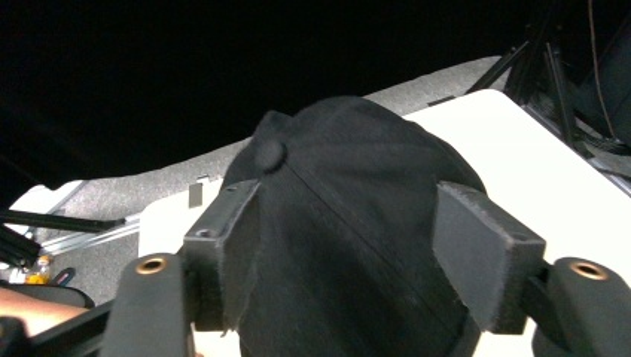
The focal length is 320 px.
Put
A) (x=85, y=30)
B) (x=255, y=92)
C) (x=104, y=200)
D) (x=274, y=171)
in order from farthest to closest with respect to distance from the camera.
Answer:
(x=104, y=200), (x=255, y=92), (x=85, y=30), (x=274, y=171)

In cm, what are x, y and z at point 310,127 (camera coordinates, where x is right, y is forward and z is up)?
(-0.2, 16.5, 2.6)

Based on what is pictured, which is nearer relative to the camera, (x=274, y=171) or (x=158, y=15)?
(x=274, y=171)

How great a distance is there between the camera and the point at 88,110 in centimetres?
101.4

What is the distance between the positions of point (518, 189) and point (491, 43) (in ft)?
3.850

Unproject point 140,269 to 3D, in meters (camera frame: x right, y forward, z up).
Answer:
(-0.035, 0.065, -0.019)

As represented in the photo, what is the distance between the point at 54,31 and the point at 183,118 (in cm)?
40.6

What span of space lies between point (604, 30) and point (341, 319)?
4.745ft

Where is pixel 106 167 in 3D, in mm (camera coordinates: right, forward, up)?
(-781, 1205, 41)

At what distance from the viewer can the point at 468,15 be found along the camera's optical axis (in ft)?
3.911

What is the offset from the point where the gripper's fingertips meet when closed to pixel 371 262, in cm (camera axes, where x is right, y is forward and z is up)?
(1.4, 2.1, -2.8)

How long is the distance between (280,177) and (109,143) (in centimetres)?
121.4

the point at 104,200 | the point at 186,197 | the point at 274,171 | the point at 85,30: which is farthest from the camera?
the point at 104,200

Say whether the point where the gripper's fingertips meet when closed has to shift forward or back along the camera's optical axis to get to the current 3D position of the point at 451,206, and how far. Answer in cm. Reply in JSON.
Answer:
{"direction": "back", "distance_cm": 1.8}

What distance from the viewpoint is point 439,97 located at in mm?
1456

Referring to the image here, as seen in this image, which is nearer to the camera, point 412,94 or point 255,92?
point 255,92

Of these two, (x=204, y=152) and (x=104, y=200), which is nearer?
(x=204, y=152)

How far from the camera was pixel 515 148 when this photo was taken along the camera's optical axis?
45.4cm

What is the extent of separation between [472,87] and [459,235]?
1444 mm

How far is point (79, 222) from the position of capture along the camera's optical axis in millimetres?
1211

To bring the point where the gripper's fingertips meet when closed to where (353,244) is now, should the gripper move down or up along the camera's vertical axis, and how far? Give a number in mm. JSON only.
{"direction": "down", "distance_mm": 21}

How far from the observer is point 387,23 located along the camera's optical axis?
112.2cm

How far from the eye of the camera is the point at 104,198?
4.654 ft

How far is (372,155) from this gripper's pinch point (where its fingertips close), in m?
0.045

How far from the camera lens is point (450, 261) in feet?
0.310

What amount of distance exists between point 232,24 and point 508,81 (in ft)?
3.758

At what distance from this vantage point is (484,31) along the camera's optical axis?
1266 millimetres
